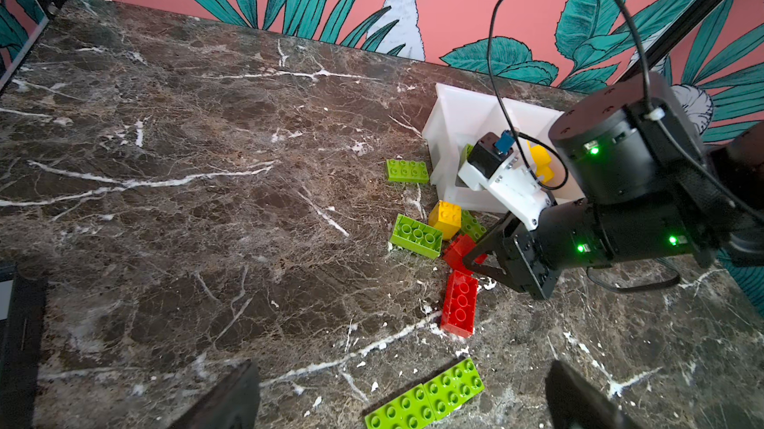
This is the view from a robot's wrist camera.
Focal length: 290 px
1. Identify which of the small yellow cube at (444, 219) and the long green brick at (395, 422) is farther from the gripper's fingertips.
small yellow cube
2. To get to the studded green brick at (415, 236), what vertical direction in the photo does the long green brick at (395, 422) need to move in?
up
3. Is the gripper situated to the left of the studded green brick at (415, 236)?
yep
